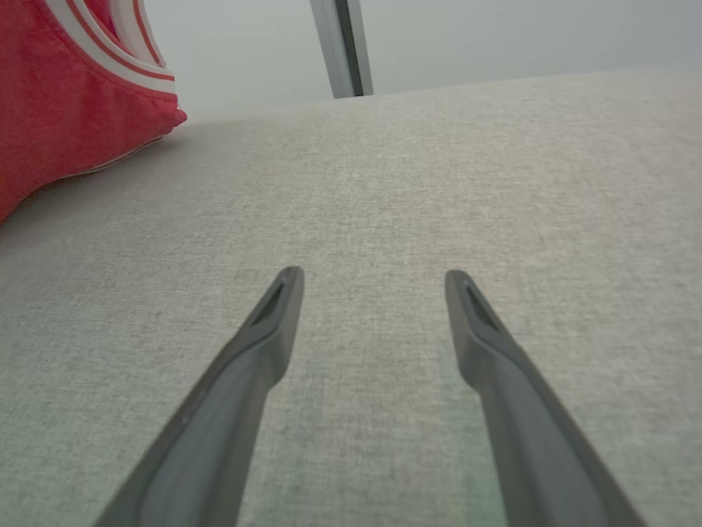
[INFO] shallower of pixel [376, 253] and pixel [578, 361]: Pixel [578, 361].
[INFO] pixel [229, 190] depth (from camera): 8.9 inches.
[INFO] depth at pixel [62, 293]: 7.4 inches.
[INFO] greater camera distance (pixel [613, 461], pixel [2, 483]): Pixel [2, 483].
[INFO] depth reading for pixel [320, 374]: 5.0 inches.
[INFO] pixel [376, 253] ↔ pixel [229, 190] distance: 4.5 inches.
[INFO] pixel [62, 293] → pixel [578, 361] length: 9.2 inches.
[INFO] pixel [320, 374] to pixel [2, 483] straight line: 4.6 inches.
